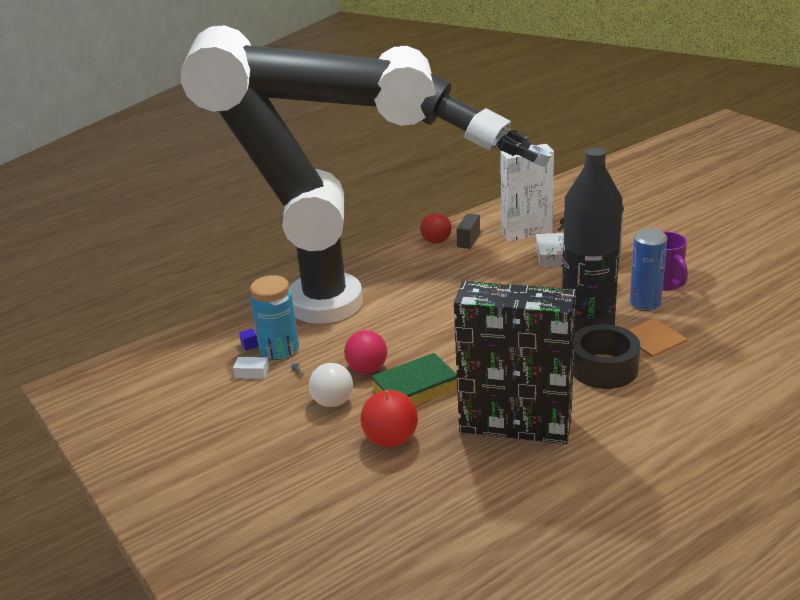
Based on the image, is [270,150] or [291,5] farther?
[291,5]

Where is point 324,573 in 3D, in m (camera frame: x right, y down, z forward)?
(-0.093, 0.337, 1.194)

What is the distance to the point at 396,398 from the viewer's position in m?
1.361

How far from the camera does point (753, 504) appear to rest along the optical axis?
1.246 meters

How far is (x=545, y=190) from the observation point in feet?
6.032

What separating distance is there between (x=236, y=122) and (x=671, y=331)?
0.772 metres

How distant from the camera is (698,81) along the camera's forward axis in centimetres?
443.9

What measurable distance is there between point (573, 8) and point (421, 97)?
370.9 centimetres

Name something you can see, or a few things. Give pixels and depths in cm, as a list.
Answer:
- ball (365, 351): 149.9 cm
- bottle (592, 242): 148.7 cm

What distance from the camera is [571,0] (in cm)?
497.5

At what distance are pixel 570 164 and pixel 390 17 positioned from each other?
2.303 m

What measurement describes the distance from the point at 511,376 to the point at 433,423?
6.38 inches

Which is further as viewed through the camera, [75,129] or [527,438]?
[75,129]

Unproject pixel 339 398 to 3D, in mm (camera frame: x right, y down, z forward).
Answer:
(-90, 147, 1442)

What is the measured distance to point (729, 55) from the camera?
4.661m

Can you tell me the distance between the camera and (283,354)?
1.579m

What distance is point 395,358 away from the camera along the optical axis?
5.156 ft

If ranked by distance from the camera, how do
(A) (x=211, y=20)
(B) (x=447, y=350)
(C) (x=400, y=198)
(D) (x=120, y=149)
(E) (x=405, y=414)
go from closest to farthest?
(E) (x=405, y=414), (B) (x=447, y=350), (C) (x=400, y=198), (D) (x=120, y=149), (A) (x=211, y=20)
